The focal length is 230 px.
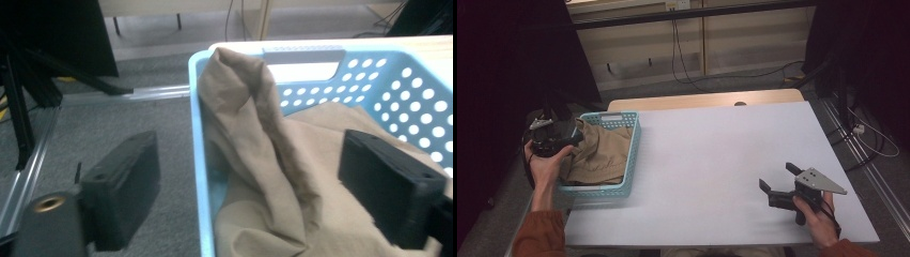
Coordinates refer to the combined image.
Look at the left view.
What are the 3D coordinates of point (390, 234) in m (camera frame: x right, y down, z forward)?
(0.050, 0.033, 0.071)

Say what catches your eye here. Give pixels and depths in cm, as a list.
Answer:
- cloth (251,123): 14.4 cm
- basket wall (198,161): 13.3 cm

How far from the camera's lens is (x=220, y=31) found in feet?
5.325

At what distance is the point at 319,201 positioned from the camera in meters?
0.121

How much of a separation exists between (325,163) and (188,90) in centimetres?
110.0

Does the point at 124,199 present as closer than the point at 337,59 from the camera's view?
Yes

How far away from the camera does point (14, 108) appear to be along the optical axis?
0.909 metres

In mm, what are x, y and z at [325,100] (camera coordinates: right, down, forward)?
(108, -31, 255)

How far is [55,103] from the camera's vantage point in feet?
3.630

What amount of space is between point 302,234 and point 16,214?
1.060 metres

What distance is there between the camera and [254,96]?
147 mm

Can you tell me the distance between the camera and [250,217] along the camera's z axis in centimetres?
12.9

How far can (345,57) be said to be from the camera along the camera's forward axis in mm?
220

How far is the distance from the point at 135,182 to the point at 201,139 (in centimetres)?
7.2

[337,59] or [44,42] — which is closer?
[337,59]

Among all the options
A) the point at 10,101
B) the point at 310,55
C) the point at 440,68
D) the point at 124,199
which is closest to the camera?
the point at 124,199

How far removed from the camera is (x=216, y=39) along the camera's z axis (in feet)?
5.118

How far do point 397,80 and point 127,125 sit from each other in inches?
41.80
